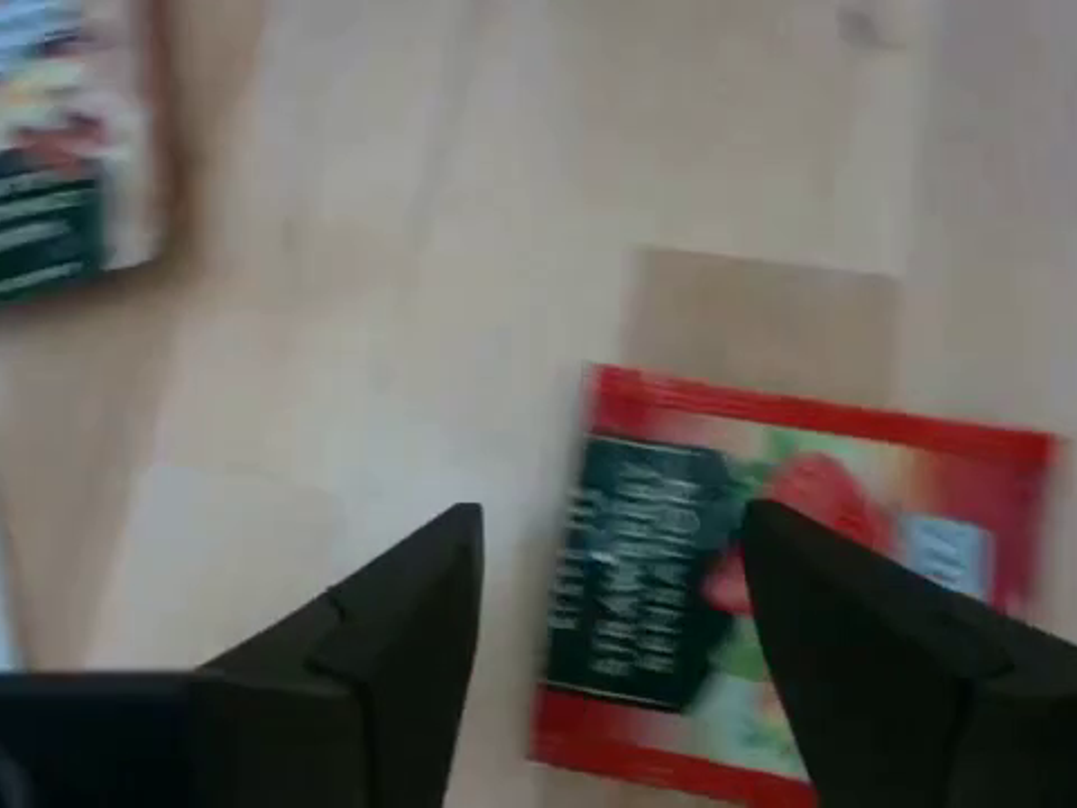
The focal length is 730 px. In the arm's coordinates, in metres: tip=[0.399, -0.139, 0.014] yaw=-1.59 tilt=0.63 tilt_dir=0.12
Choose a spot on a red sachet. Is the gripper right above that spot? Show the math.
Red sachet: pixel (663, 575)
Where the gripper would land: (621, 545)
Error right in the picture ~ 0.006 m
Error up in the picture ~ -0.005 m
Picture right, in the arm's axes = (cos(yaw), sin(yaw)) = (cos(-1.59), sin(-1.59)) = (-0.019, -1.000)
Picture up, in the arm's axes = (-sin(yaw), cos(yaw)) = (1.000, -0.019)
Move = error right * picture right + error up * picture up = 0.006 * (-0.019, -1.000) + (-0.005) * (1.000, -0.019) = (-0.005, -0.006) m
New position = tip + move = (0.399, -0.139) + (-0.005, -0.006) = (0.394, -0.145) m
Length of the move = sqrt((-0.005)**2 + (-0.006)**2) = 0.008 m
Lined up (within 0.02 m)? 0.008 < 0.02, so yes
